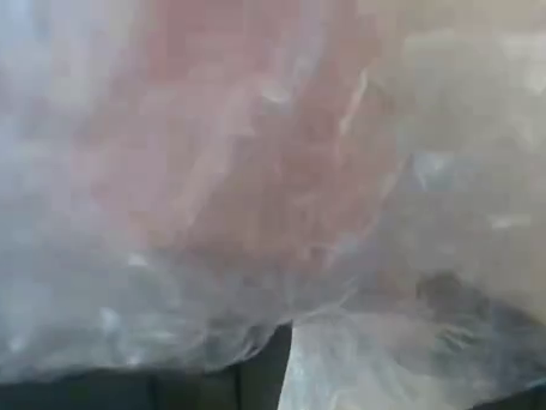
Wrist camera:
As the image shows it, is the wrap at (369, 348) left or right of the wrapped mug at (236, 156)? Answer in JSON.
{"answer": "right"}
The wrap at (369, 348) stays where it is. Does the wrapped mug at (236, 156) need to move up or down in the image to get there? Answer in JSON.
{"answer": "down"}
Would the gripper's fingertips be short of the wrapped mug at (236, 156) after a 0.03 meters push forward? Answer in JSON.
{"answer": true}
